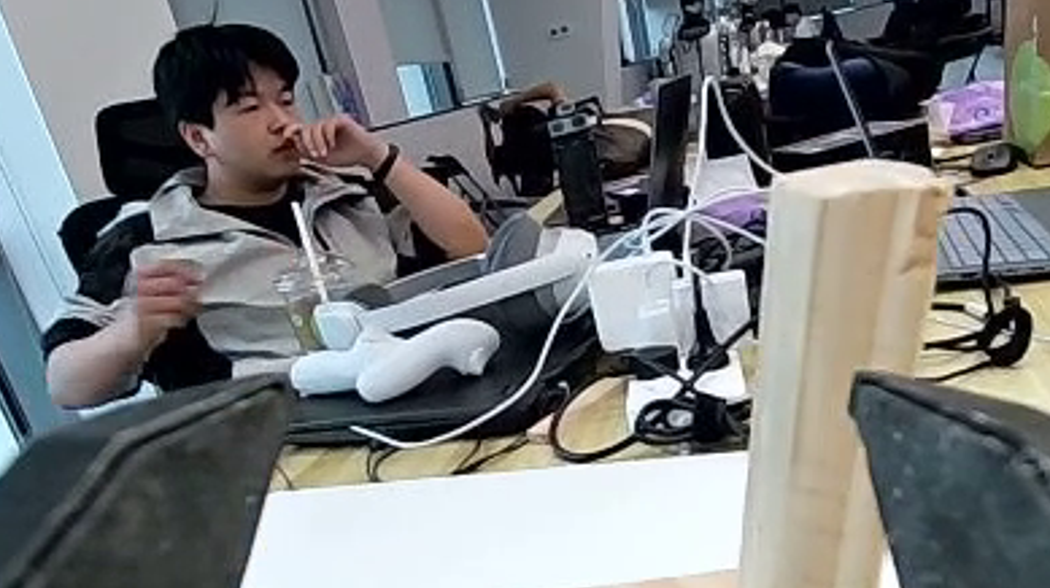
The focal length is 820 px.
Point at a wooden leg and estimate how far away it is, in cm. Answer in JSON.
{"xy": [848, 289], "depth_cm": 11.9}
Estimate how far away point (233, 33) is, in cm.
122.1
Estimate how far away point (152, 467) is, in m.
0.072
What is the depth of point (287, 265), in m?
1.200
